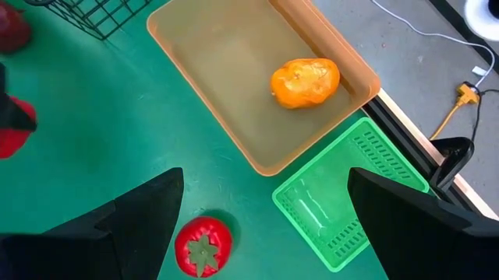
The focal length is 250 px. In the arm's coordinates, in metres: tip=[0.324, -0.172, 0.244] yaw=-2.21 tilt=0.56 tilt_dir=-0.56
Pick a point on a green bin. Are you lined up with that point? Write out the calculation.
Green bin: at (342, 203)
Going straight down, the gripper lands at: (264, 186)
Offset right in the image ≈ 0.105 m
Offset up in the image ≈ -0.023 m
Image right, in the arm's axes = (cos(yaw), sin(yaw)) = (cos(-2.21), sin(-2.21)) = (-0.597, -0.803)
Image up, in the arm's axes = (-sin(yaw), cos(yaw)) = (0.803, -0.597)
Move = offset right · image right + offset up · image up = 0.105 · (-0.597, -0.803) + (-0.023) · (0.803, -0.597) = (-0.081, -0.071) m
Goal = tip + move = (0.324, -0.172) + (-0.081, -0.071) = (0.243, -0.243) m
Length of the move = √((-0.081)² + (-0.071)²) = 0.108 m
Lined up (within 0.02 m)? 0.108 ≥ 0.02, so no
